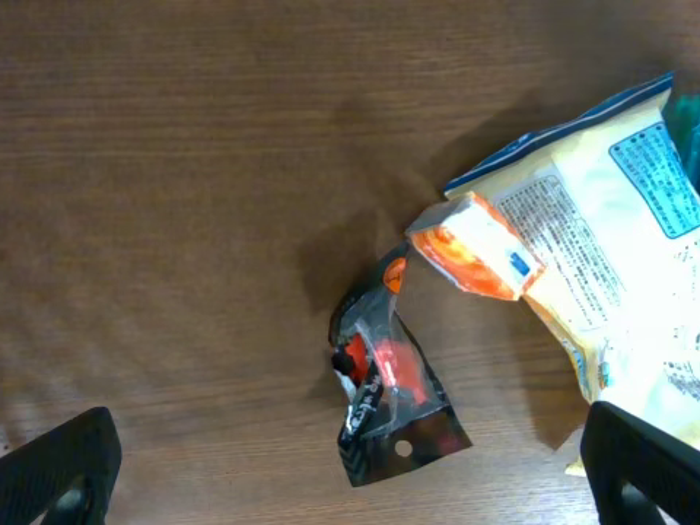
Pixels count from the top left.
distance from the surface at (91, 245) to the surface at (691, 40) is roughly 38.9 centimeters
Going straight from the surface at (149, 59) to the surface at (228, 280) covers 13.6 centimeters.
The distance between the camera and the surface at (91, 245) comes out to 28.1 centimeters.
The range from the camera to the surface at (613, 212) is 24.7 centimeters.
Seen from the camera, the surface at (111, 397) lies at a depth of 29.0 centimeters.
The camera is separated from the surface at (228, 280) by 28.7 centimeters.
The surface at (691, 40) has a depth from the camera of 29.1 centimeters.
